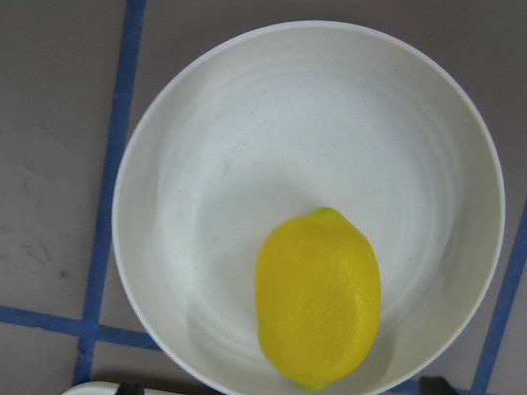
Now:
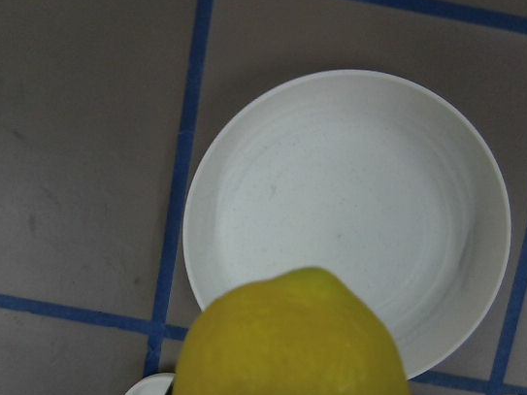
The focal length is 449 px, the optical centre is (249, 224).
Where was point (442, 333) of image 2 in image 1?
[420, 338]
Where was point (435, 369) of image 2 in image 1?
[415, 378]
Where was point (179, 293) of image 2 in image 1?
[112, 289]
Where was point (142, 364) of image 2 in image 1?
[71, 370]
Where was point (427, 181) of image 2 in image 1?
[409, 161]
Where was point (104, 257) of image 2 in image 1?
[24, 245]
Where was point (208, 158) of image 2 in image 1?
[142, 126]
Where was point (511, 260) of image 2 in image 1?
[503, 254]
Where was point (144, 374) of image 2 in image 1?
[73, 382]
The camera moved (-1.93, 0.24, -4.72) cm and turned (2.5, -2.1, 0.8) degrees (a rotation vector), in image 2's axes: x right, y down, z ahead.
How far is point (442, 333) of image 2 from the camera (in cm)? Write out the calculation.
Same point in image 1: (420, 338)
Lens distortion: small
Corrected for the turn = (420, 338) rotated by (-2.5, 2.1, -0.8) degrees = (443, 358)
Shift in y = 358 - 333 = 25 px
Pixels from centre = 358 - 224 = 134 px
Depth = (focal length × move down - pixels from centre × move ahead) / shift = (449 × 0.24 - 134 × (-4.72)) / 25 = (107.76 - (-632.48)) / 25 = 740.24 / 25 = 29.6 cm
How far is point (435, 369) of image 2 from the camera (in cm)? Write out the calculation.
Same point in image 1: (415, 378)
Lens distortion: small
Corrected for the turn = (415, 378) rotated by (-2.5, 2.1, -0.8) degrees = (439, 400)
Shift in y = 400 - 369 = 31 px
Pixels from centre = 400 - 224 = 176 px
Depth = (focal length × move down - pixels from centre × move ahead) / shift = (449 × 0.24 - 176 × (-4.72)) / 31 = (107.76 - (-830.72)) / 31 = 938.48 / 31 = 30.3 cm
